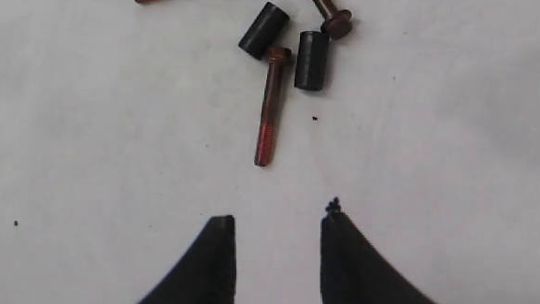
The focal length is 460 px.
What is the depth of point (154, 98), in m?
0.319
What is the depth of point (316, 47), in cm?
27.1
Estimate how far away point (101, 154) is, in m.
0.326
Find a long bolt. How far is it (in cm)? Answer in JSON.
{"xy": [280, 55], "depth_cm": 27.8}
